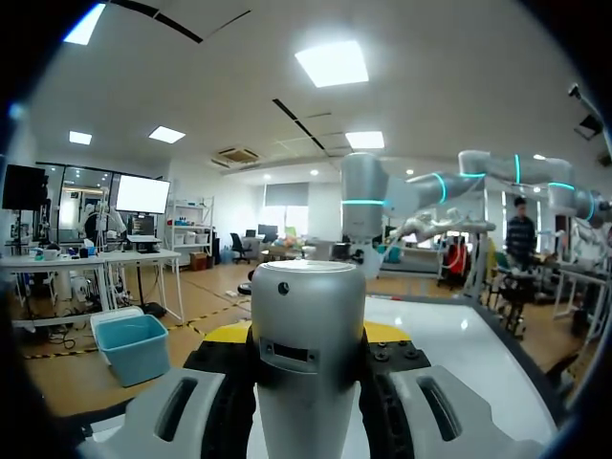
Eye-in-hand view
Now determine: the inspection probe at pixel (308, 355) or the spot at pixel (443, 292), which is farther from the camera?
a: the spot at pixel (443, 292)
b: the inspection probe at pixel (308, 355)
a: the spot at pixel (443, 292)

Say the depth of the spot at pixel (440, 284).
a: 3 ft
b: 5 ft
c: 8 ft
d: 12 ft
d: 12 ft

What's the camera's distance to the spot at pixel (347, 76)?
a: 16 ft
b: 11 ft
c: 7 ft
d: 5 ft
d: 5 ft

